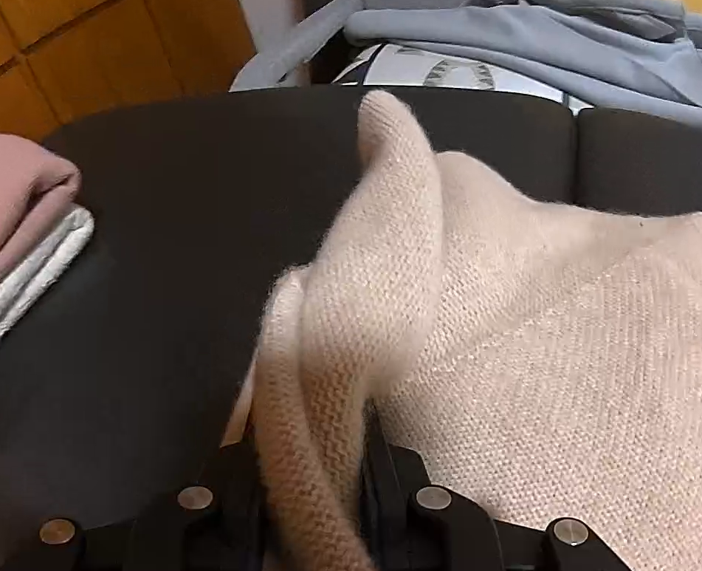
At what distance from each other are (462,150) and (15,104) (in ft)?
2.84

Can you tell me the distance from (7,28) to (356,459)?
1.02 meters

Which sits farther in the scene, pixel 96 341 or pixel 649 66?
pixel 649 66

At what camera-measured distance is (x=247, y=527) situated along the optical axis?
0.230 feet

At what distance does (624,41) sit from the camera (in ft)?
1.86

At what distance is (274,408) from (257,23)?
4.943ft

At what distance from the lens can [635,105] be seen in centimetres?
52.1

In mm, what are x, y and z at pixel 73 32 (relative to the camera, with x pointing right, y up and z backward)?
(-601, 571, -755)

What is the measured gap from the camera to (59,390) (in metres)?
0.26

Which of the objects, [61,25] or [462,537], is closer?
[462,537]

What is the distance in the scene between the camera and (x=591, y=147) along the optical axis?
0.33 m

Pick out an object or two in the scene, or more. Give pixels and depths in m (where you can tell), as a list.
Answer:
- dark table (178,186): 0.404 m
- cream knitted sweater (569,349)
- grey-blue garment (569,46): 0.576 m

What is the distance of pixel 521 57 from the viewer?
1.994ft

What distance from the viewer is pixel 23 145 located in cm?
33.2

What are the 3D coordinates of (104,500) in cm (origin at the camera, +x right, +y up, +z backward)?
(-13.5, -12.1, -20.6)

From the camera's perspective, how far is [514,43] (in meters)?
0.61

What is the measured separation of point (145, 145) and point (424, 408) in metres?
0.50

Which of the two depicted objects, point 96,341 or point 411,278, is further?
point 96,341
